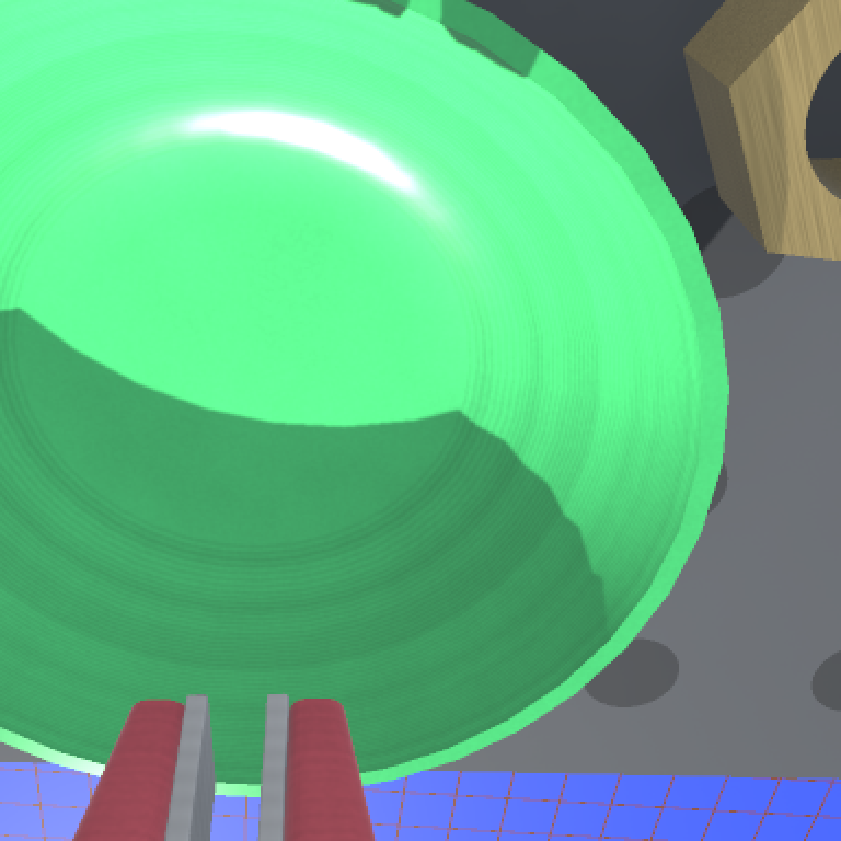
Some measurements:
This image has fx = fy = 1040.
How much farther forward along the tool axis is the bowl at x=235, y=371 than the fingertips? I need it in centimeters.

6.2 centimeters

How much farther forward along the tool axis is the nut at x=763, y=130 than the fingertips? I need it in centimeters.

4.3 centimeters

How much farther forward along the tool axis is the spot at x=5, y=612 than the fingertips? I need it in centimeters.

4.9 centimeters

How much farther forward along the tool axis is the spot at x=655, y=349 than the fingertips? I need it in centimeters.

4.0 centimeters

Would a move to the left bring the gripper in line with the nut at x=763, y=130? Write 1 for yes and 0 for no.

0

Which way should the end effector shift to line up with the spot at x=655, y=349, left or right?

right

